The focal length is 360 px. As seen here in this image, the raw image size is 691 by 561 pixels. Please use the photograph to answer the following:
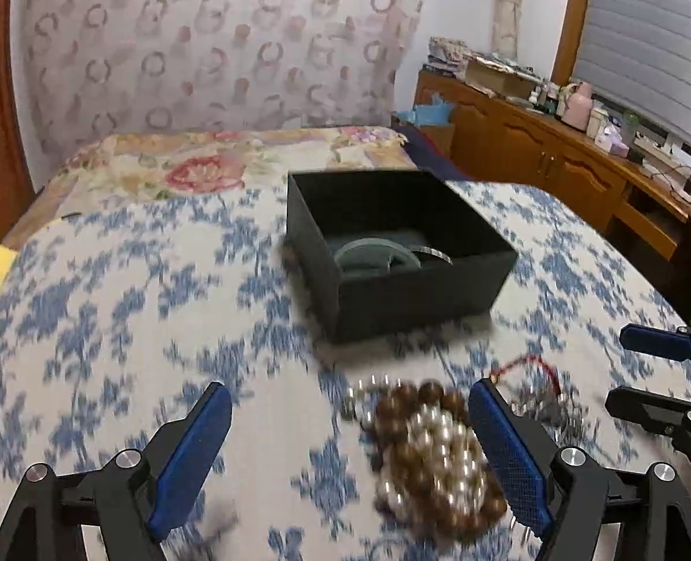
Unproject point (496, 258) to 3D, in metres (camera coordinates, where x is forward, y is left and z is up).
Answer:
(0.211, -0.095, 0.014)

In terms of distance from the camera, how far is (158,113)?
163.9 centimetres

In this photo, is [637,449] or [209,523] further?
[637,449]

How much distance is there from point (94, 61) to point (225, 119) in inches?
35.11

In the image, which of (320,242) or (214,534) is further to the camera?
(320,242)

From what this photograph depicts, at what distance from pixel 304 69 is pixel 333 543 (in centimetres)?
215.3

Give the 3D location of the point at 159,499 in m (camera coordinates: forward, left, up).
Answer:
(0.060, 0.041, -0.048)

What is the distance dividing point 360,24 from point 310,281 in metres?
2.08

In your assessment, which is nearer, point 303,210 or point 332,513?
point 332,513

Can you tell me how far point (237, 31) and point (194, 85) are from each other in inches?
15.08

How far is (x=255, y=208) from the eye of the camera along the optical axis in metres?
0.33

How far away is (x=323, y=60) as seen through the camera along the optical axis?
5.862ft

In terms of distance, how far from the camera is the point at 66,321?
0.20 meters

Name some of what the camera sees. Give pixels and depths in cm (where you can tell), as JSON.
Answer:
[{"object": "silver bangle", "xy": [432, 257]}, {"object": "blue-flowered tablecloth", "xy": [120, 303], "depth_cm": 21.9}, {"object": "floral cover", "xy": [212, 163], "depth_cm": 105.9}, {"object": "green bangle", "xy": [374, 258]}, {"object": "black open box", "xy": [410, 296], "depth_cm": 20.6}]

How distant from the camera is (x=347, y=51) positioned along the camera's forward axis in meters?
1.79

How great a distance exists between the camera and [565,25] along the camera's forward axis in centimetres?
130.6

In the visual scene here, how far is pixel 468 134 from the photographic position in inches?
69.24

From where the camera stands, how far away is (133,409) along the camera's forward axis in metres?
0.16
